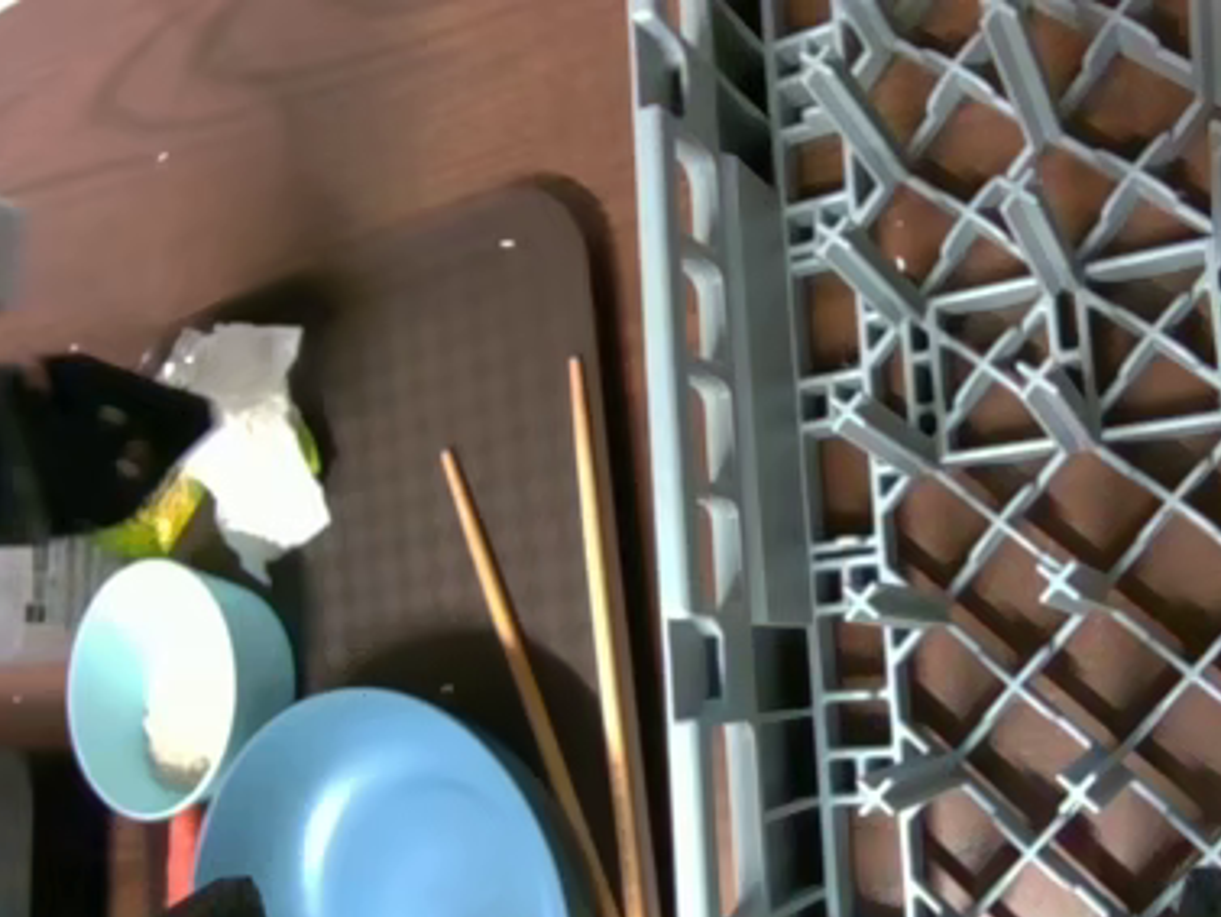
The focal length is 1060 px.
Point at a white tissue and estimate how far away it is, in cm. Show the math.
Location: (231, 361)
Edges: (225, 324), (266, 580)
Size in the image = √((266 - 225)² + (580 - 324)²) = 259 px
Real size ≈ 12.3 cm
Depth = focal length · real size / size in the image = 1060 · 12.3 / 259 = 50.3 cm
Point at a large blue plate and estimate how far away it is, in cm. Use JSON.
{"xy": [390, 831], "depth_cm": 46.7}
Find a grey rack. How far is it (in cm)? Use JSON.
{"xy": [872, 254], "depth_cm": 32.1}
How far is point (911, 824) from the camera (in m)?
0.36
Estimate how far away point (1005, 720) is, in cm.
35.6
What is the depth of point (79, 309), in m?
0.60
